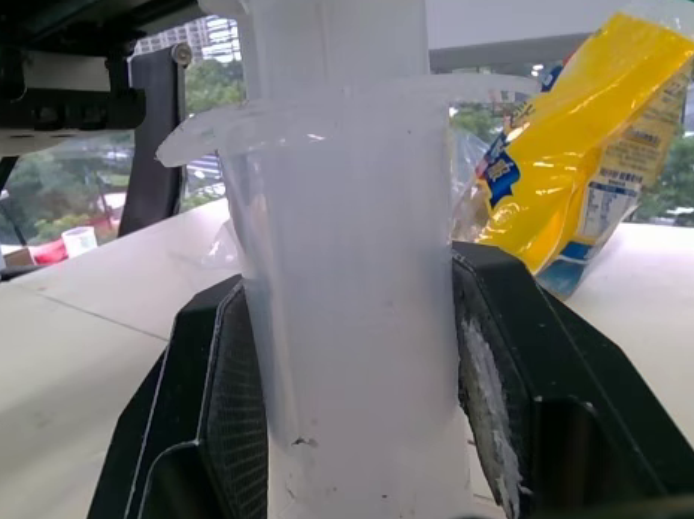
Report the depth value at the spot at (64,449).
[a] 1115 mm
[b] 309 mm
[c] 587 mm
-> b
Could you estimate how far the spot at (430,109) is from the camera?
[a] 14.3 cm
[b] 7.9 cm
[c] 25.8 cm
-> b
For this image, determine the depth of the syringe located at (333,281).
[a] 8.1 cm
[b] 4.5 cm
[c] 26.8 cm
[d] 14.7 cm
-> a
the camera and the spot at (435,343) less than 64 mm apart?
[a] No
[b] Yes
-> a
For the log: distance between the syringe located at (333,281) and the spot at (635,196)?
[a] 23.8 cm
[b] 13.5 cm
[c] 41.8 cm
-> c
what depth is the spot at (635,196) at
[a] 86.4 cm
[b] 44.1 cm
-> b
